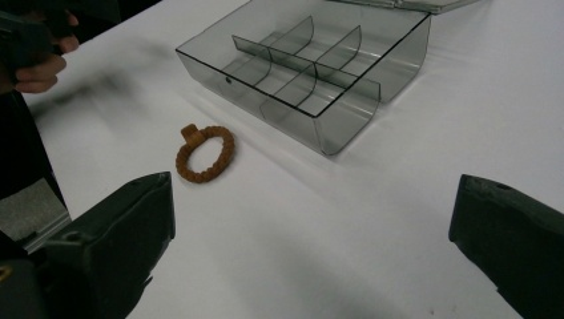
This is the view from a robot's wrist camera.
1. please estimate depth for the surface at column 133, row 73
Roughly 0.372m.
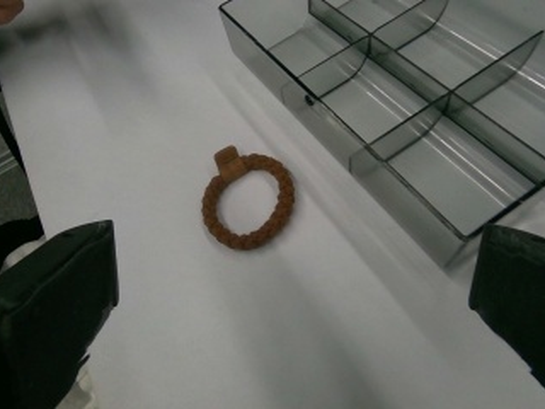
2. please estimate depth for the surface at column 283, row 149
Roughly 0.213m.
